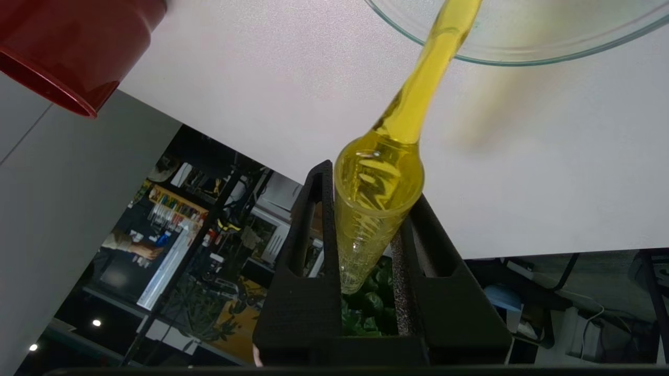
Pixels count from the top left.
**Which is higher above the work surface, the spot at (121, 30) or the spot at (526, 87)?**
the spot at (121, 30)

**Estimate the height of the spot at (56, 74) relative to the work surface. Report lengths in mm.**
approx. 87 millimetres

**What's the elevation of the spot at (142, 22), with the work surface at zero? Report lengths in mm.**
approx. 27 millimetres

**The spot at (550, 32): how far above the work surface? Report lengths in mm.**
approx. 33 millimetres

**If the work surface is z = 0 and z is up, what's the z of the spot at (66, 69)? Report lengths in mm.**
approx. 82 millimetres

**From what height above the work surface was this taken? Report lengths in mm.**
approx. 126 millimetres

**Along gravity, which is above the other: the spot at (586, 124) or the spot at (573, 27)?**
the spot at (573, 27)

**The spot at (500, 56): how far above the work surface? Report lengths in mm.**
approx. 40 millimetres

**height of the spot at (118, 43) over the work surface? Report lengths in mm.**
approx. 49 millimetres

